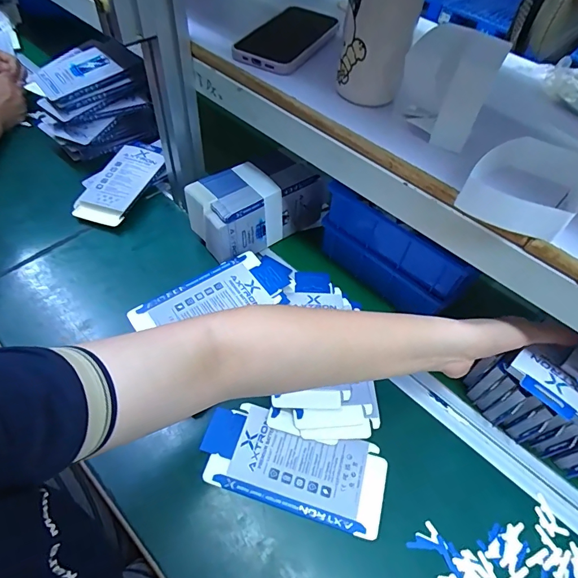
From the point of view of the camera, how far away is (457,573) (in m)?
0.37

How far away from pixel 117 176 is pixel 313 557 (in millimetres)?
569

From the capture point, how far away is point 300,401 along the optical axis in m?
0.44

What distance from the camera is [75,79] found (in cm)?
63.2

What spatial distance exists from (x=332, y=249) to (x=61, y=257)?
14.92 inches

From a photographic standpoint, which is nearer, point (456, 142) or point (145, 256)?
point (456, 142)

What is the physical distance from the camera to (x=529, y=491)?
1.353ft

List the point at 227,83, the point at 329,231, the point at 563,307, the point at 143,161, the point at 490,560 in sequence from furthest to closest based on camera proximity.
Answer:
the point at 143,161 → the point at 329,231 → the point at 227,83 → the point at 490,560 → the point at 563,307

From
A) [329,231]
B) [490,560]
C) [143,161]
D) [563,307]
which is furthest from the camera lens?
[143,161]

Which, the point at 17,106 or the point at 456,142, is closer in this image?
the point at 456,142

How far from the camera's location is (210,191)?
51.7 centimetres

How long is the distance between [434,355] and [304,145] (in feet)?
0.84

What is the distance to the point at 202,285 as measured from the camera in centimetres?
50.1

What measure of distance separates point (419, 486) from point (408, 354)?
150 millimetres

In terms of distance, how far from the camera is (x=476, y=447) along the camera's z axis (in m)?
0.44

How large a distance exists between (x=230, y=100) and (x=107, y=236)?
0.880ft

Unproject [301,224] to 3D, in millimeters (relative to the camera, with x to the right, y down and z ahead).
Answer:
(19, -98, 611)

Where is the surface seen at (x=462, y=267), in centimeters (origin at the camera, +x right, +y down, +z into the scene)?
(18.2, -2.3, 42.4)

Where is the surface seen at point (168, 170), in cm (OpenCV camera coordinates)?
(-19.3, -19.0, 64.6)

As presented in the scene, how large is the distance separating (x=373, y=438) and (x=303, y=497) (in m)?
0.10

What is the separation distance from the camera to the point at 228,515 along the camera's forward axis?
1.271 feet

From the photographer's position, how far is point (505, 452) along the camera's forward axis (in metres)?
0.44

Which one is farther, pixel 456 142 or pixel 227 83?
pixel 227 83
